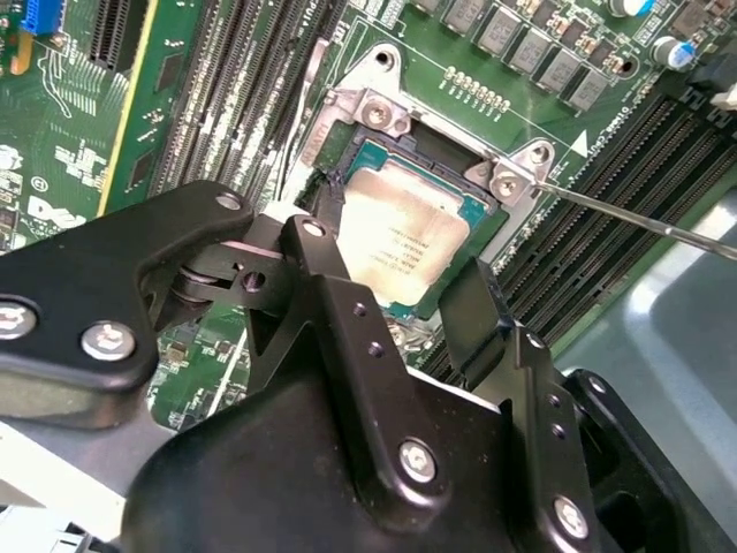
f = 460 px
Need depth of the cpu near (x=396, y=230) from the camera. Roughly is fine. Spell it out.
One hundred forty-nine millimetres
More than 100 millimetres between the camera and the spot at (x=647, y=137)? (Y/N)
Y
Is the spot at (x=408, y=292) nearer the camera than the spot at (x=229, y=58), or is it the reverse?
The spot at (x=229, y=58)
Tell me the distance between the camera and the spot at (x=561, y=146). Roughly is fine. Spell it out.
One hundred forty-two millimetres
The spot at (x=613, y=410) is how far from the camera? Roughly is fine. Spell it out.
One hundred eight millimetres
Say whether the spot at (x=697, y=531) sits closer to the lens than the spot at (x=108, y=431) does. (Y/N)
N
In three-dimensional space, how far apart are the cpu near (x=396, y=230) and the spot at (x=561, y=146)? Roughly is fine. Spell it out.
Fifty-eight millimetres
